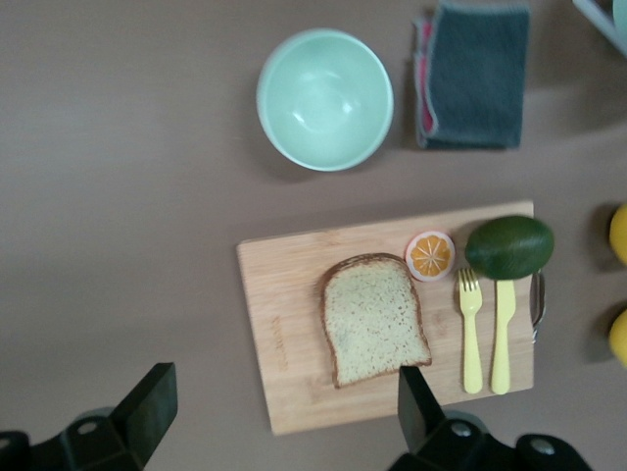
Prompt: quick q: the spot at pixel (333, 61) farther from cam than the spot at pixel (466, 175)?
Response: no

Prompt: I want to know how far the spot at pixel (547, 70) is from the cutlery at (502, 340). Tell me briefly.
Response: Close to 306 mm.

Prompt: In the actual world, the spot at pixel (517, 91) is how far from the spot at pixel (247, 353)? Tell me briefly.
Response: approx 410 mm

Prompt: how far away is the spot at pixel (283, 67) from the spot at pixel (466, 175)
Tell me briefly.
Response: It comes to 227 mm.

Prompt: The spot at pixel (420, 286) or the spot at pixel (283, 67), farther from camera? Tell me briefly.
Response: The spot at pixel (420, 286), it's more distant.

